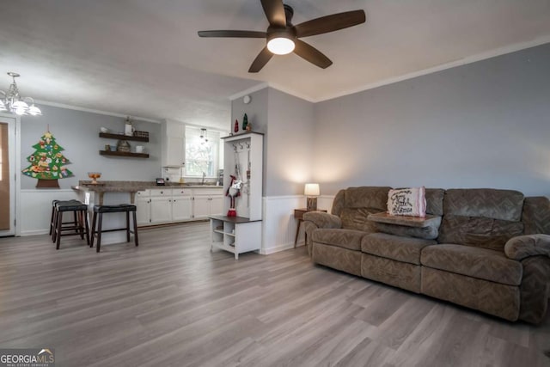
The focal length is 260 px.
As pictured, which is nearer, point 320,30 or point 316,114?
point 320,30

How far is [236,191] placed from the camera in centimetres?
403

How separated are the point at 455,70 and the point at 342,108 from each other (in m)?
1.52

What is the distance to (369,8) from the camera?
214 cm

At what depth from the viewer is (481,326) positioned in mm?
1961

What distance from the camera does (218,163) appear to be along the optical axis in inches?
287

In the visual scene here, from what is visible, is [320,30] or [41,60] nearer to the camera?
[320,30]

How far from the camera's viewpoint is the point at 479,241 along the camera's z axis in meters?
2.54

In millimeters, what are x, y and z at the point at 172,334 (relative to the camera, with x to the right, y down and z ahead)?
(-712, 1048, 1774)

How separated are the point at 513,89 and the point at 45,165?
717 centimetres

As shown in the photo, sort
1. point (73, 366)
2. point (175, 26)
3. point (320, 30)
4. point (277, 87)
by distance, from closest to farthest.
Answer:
point (73, 366)
point (320, 30)
point (175, 26)
point (277, 87)

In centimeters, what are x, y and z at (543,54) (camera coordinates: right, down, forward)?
(272, -130, 259)

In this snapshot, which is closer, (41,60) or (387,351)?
(387,351)

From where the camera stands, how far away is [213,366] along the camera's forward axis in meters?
1.48

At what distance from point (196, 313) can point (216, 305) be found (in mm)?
184

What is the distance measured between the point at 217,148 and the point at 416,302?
6058mm

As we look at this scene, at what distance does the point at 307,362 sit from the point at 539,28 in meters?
3.52

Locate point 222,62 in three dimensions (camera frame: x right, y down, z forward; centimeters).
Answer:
(-64, -148, 312)

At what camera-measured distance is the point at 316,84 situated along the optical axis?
3.83 meters

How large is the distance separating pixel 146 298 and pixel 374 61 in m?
3.52

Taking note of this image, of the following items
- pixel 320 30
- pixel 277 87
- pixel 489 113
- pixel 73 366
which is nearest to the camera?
pixel 73 366

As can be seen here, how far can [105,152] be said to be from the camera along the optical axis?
5363 mm

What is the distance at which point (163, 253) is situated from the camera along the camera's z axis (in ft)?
12.1
